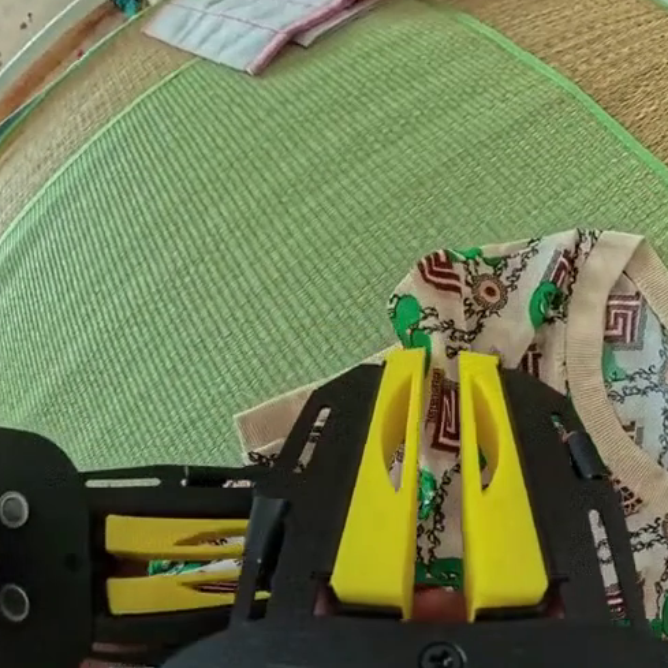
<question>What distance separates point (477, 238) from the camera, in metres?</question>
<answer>0.280 meters</answer>
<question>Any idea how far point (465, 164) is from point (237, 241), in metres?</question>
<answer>0.212 meters</answer>
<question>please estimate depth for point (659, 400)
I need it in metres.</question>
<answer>0.208 meters</answer>
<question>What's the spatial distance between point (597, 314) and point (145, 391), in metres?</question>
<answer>0.387 meters</answer>
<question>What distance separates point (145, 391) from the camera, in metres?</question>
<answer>0.342 meters</answer>
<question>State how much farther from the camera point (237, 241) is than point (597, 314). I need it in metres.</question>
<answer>0.117 meters</answer>
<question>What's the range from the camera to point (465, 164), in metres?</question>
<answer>0.302 meters</answer>
